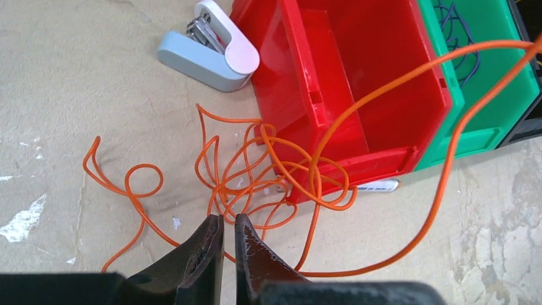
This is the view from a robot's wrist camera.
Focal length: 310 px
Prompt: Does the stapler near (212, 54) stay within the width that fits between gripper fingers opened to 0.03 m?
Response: no

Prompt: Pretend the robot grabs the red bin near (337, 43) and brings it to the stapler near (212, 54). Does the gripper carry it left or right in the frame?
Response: left

